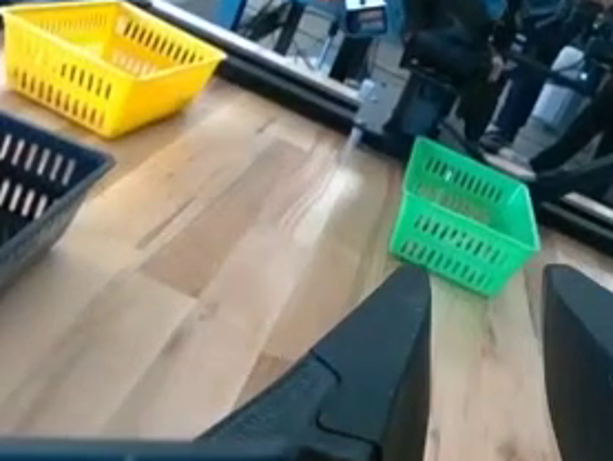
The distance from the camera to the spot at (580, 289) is 0.09 m.
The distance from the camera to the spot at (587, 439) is 0.08 m.
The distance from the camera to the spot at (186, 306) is 0.41 m.
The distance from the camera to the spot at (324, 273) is 0.49 m.
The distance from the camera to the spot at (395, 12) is 0.56 m.
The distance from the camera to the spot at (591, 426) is 0.08 m.
